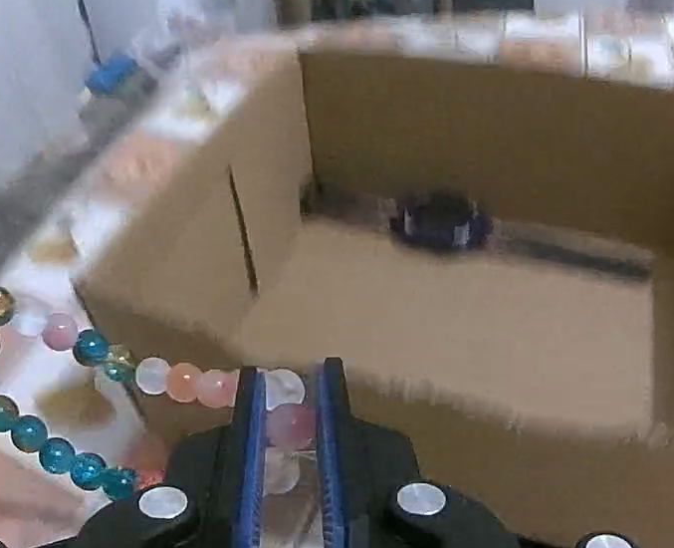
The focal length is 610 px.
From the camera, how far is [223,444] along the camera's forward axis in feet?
0.319

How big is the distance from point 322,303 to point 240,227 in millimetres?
64

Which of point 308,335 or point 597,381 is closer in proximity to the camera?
point 597,381

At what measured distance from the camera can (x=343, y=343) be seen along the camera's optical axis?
1.087ft

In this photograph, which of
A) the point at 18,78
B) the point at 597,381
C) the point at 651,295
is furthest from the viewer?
the point at 18,78

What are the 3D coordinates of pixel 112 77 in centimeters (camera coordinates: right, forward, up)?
(-63.4, 160.1, 55.8)

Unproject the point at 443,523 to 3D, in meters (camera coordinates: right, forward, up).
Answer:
(0.014, 0.074, -0.032)

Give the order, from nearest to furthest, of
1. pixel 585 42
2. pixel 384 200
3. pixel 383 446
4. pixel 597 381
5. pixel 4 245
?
pixel 383 446
pixel 597 381
pixel 384 200
pixel 585 42
pixel 4 245

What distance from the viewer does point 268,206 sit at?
0.372 m

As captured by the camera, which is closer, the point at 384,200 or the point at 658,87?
the point at 658,87

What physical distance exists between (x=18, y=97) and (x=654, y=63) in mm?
1428

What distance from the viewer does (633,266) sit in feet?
1.146

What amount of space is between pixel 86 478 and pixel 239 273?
0.221 meters

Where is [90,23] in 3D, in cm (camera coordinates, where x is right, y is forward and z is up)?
(-74.0, 163.8, 75.6)

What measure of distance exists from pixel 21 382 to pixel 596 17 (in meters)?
0.676

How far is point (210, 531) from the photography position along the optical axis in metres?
0.078

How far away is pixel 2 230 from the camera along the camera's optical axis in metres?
1.191

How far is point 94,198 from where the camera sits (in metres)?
0.449

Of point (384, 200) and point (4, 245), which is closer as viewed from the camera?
point (384, 200)

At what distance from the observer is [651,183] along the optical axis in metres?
0.347

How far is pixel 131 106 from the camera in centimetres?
150.6

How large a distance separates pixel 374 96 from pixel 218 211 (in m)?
0.133

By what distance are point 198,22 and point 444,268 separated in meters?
1.407
